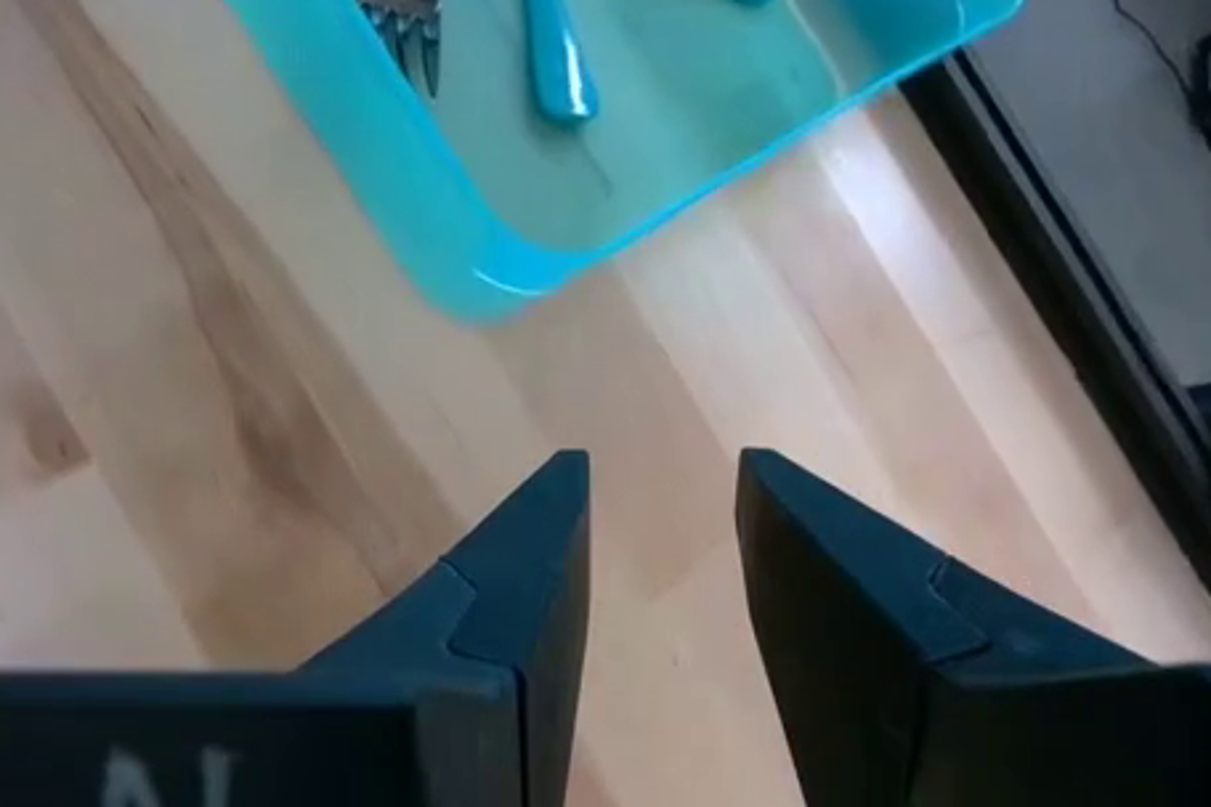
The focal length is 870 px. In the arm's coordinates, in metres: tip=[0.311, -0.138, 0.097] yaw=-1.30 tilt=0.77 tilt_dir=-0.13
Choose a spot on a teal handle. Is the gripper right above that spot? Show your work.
Teal handle: at (566, 99)
Where the gripper would land: (485, 566)
Gap right in the picture ≈ 0.015 m
Gap up in the picture ≈ 0.125 m
Picture right, in the arm's axes = (cos(yaw), sin(yaw)) = (cos(-1.30), sin(-1.30)) = (0.267, -0.964)
Picture up, in the arm's axes = (-sin(yaw), cos(yaw)) = (0.964, 0.267)
Move = gap right * picture right + gap up * picture up = 0.015 * (0.267, -0.964) + 0.125 * (0.964, 0.267) = (0.125, 0.019) m
Goal = tip + move = (0.311, -0.138) + (0.125, 0.019) = (0.436, -0.119) m
Length of the move = sqrt(0.125^2 + 0.019^2) = 0.126 m
Lined up (within 0.02 m)? 0.126 >= 0.02, so no
